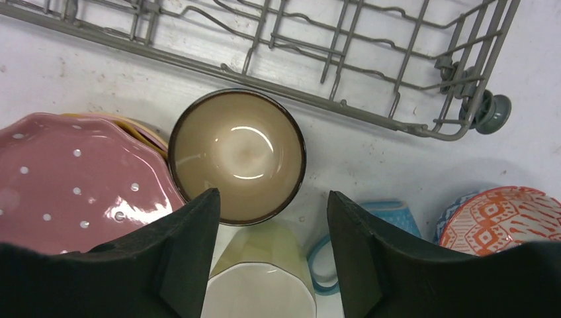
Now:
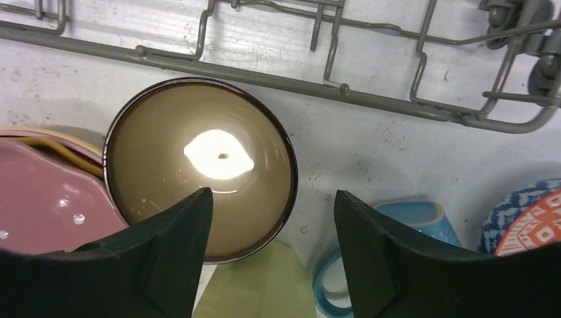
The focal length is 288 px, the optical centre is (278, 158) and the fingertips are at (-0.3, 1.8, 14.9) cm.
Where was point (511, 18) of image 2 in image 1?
[452, 75]
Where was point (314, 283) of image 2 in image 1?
[308, 265]
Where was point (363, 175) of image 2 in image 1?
[351, 179]
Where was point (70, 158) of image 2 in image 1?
[141, 139]
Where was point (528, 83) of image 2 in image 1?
[459, 115]
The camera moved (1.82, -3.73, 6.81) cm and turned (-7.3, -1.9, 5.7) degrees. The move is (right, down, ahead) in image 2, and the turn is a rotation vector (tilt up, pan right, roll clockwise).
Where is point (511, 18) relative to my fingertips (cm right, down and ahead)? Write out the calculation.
In image 1: (452, 75)
Lens distortion: small
With the camera's turn undone = (452, 75) rotated by (7.3, 1.9, -5.7) degrees = (463, 12)
Shift in x = 463 − 511 = -48 px
Pixels from centre = 463 − 278 = 185 px
Depth = (focal length × move right − pixels from centre × move ahead) / shift = (288 × 1.82 − 185 × 6.81) / (-48) = (524.16 − 1259.85) / (-48) = -735.69 / (-48) = 15.3 cm
Right of the camera ≈ 12.6 cm
Down from the camera ≈ -7.6 cm
Offset = (right, down, depth) − fingertips = (12.6, -7.6, 15.3) − (-0.3, 1.8, 14.9) = (12.9, -9.4, 0.4) cm
Is that point where the fingertips would close? no
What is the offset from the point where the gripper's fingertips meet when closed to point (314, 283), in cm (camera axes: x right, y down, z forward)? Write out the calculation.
In image 1: (308, 265)
Lens distortion: small
With the camera's turn undone = (308, 265) rotated by (7.3, 1.9, -5.7) degrees = (325, 222)
Shift in y = 222 − 283 = -61 px
Pixels from centre = 222 − 158 = 64 px
Depth = (focal length × move down − pixels from centre × move ahead) / shift = (288 × (-3.73) − 64 × 6.81) / (-61) = (-1074.24 − 435.84) / (-61) = -1510.08 / (-61) = 24.8 cm
Right of the camera = (x − centre x) × depth / focal length = (314 − 278) × 24.8 / 288 = 3.1 cm
Down from the camera = (y − centre y) × depth / focal length = (283 − 158) × 24.8 / 288 = 10.8 cm
Offset = (right, down, depth) − fingertips = (3.1, 10.8, 24.8) − (-0.3, 1.8, 14.9) = (3.4, 9.0, 9.9) cm
Is that point where the fingertips would close? no
